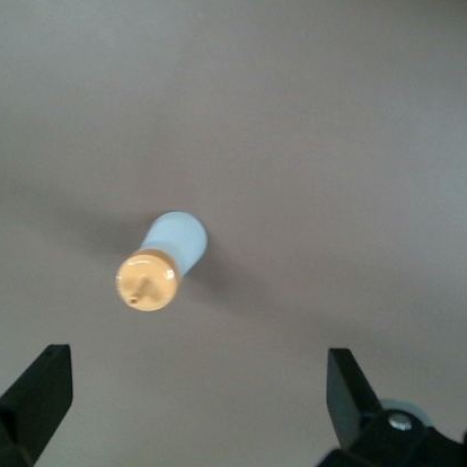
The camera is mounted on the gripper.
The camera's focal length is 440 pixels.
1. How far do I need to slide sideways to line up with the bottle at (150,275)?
left: 0.060 m
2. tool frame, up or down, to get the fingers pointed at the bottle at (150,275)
down
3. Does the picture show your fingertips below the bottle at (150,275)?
yes
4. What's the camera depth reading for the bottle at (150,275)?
0.391 m
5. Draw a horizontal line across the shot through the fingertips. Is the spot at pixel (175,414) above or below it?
below
